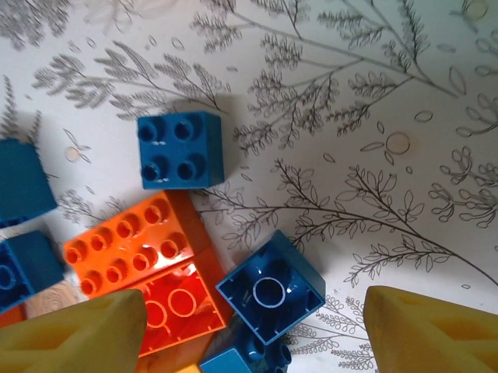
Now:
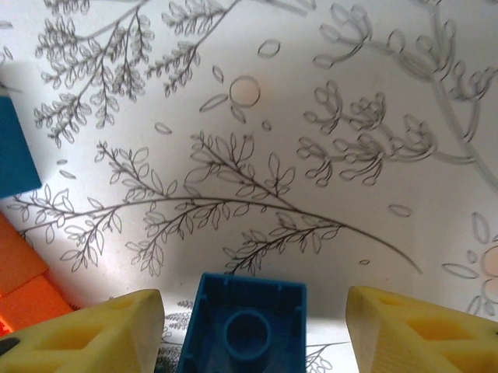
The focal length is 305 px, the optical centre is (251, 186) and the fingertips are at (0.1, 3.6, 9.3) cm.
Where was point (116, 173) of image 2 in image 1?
[284, 183]
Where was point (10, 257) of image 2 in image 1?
[194, 229]
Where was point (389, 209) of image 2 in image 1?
[494, 249]
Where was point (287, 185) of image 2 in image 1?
[415, 215]
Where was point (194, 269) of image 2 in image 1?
[326, 265]
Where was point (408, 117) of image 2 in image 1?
out of view
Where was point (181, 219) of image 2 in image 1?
[325, 226]
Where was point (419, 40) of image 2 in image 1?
out of view
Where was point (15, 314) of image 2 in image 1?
[203, 270]
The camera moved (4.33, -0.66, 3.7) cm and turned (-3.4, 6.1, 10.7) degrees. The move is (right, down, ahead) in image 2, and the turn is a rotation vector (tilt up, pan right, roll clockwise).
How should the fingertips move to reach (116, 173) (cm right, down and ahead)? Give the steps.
Match in image 1: (284, 183)
Lens distortion: small
Corrected for the turn = (284, 183) rotated by (3.4, -6.1, -10.7) degrees = (249, 162)
Parallax in x = 249 - 116 = 133 px
Pixels from centre = 249 - 251 = -2 px
Depth = (focal length * move right - pixels from centre * move ahead) / parallax = (305 * 4.33 - (-2) * 3.7) / 133 = (1320.65 - (-7.4)) / 133 = 1328.05 / 133 = 10.0 cm
Right of the camera = (x - centre x) * depth / focal length = (116 - 251) * 10.0 / 305 = -4.4 cm
Down from the camera = (y - centre y) * depth / focal length = (173 - 186) * 10.0 / 305 = -0.4 cm
Offset = (right, down, depth) - fingertips = (-4.4, -0.4, 10.0) - (0.1, 3.6, 9.3) = (-4.5, -4.0, 0.7) cm
Between the fingers? no
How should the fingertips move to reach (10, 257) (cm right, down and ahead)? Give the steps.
Match in image 1: (194, 229)
Lens distortion: small
Corrected for the turn = (194, 229) rotated by (3.4, -6.1, -10.7) degrees = (168, 225)
Parallax in x = 168 - 10 = 158 px
Pixels from centre = 168 - 251 = -83 px
Depth = (focal length * move right - pixels from centre * move ahead) / parallax = (305 * 4.33 - (-83) * 3.7) / 158 = (1320.65 - (-307.1)) / 158 = 1627.75 / 158 = 10.3 cm
Right of the camera: about -8.3 cm
Down from the camera: about 2.5 cm
Offset = (right, down, depth) - fingertips = (-8.3, 2.5, 10.3) - (0.1, 3.6, 9.3) = (-8.4, -1.1, 1.0) cm
Between the fingers? no
